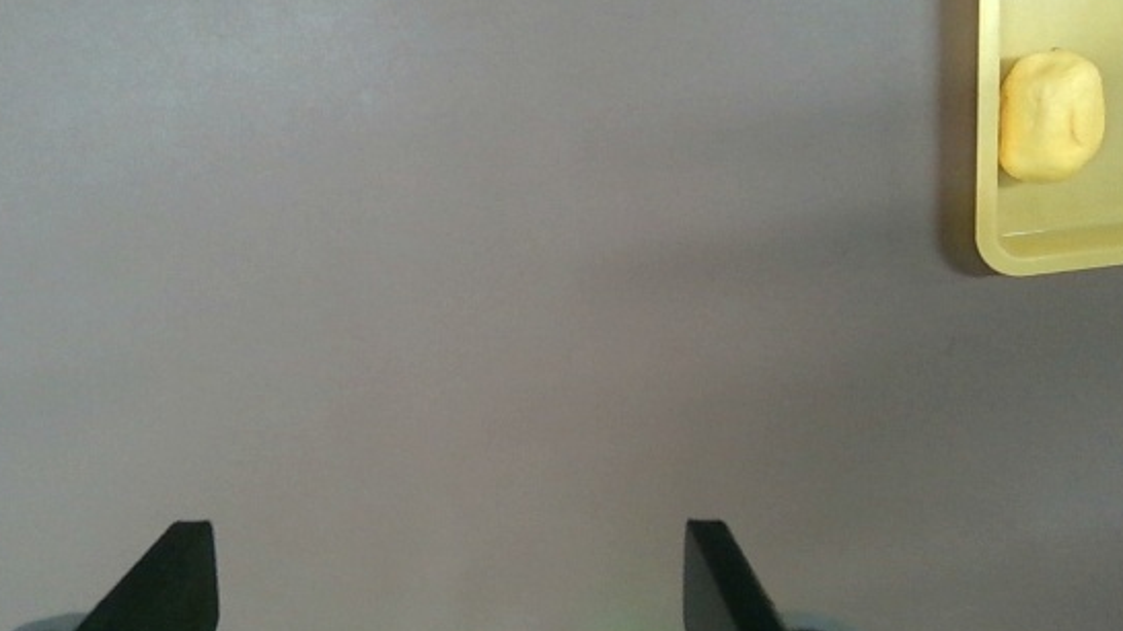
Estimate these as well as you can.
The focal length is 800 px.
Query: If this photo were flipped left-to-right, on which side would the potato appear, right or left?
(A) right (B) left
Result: B
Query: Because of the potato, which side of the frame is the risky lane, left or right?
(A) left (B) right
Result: B
